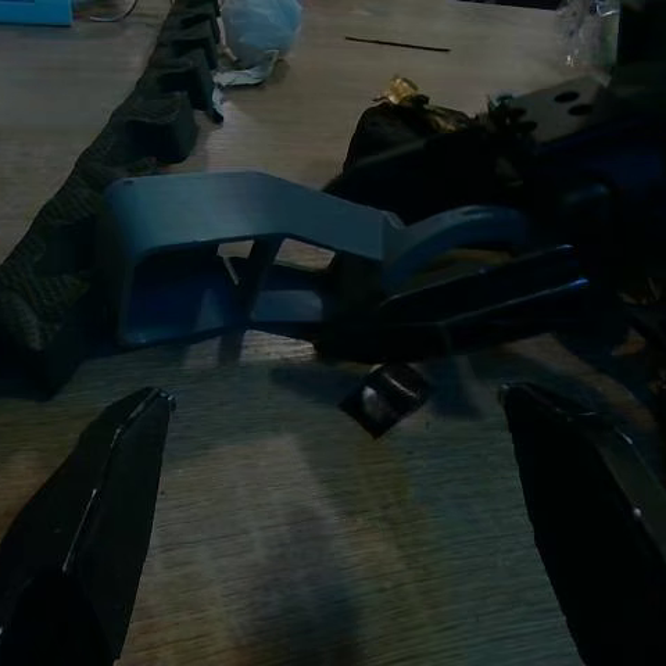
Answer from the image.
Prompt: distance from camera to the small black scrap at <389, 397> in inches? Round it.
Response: Around 7 in.

